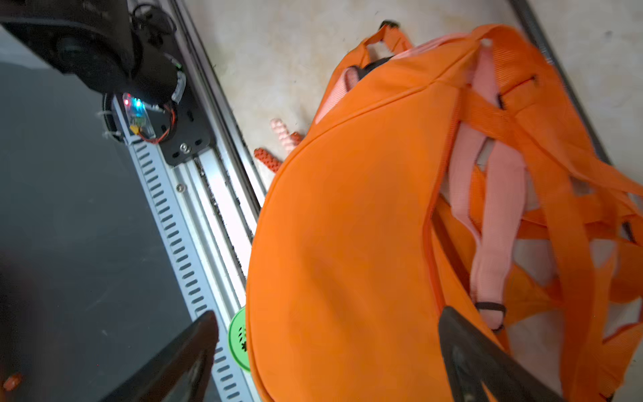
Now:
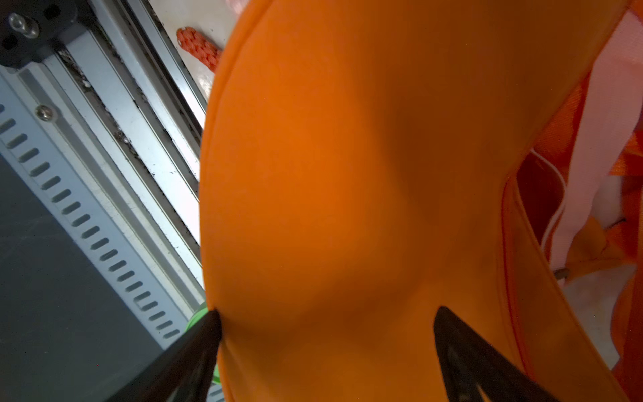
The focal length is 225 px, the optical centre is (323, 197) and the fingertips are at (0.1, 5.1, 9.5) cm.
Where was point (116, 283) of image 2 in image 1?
[187, 296]
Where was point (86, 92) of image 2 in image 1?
[201, 177]
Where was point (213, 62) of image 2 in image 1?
[270, 165]
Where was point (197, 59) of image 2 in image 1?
[262, 163]
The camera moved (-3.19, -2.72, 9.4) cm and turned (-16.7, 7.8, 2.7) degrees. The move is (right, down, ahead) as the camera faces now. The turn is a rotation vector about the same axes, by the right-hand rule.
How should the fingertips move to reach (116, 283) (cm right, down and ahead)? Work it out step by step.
Same point in image 1: (187, 296)
Lens distortion: small, but non-square pixels can throw off triangulation
Depth ~ 19.9 cm
Right of the camera ~ -18.3 cm
Down from the camera ~ 7.1 cm
Offset = (right, down, depth) - fingertips = (-18.3, 7.1, 19.9) - (0.1, 5.1, 9.5) = (-18.4, 2.0, 10.4) cm
Would closing now pinch that exact spot? no
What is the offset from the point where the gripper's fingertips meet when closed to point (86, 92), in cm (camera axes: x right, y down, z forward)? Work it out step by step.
Same point in image 1: (201, 177)
Lens distortion: small
Without the rotation = (201, 177) rotated by (16.7, -7.8, -2.7) degrees = (144, 109)
Shift in x = 144 - 86 = 58 px
Pixels from centre = 144 - 323 = -179 px
Depth = (focal length * move right - pixels from centre * move ahead) / shift = (225 * (-3.19) - (-179) * 9.4) / 58 = (-717.75 - (-1682.6)) / 58 = 964.85 / 58 = 16.6 cm
Right of the camera ~ -17.5 cm
Down from the camera ~ -7.2 cm
Offset = (right, down, depth) - fingertips = (-17.5, -7.2, 16.6) - (0.1, 5.1, 9.5) = (-17.6, -12.3, 7.1) cm
Would closing now pinch that exact spot? no
